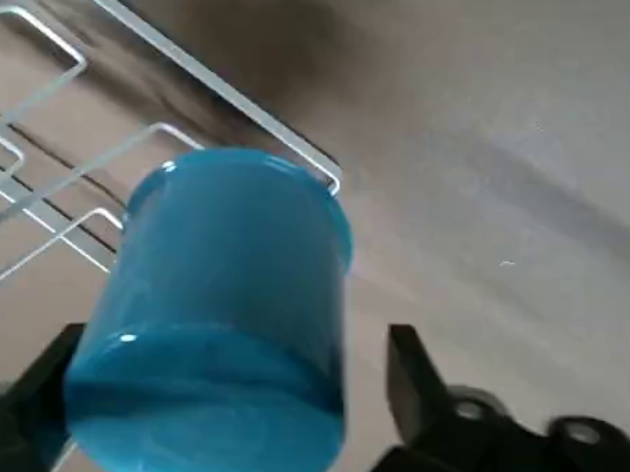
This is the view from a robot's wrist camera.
Seen from the gripper's frame, the fingertips reach the blue cup located at (225, 321) by moving 0.001 meters to the left, 0.025 meters up and 0.047 meters back.
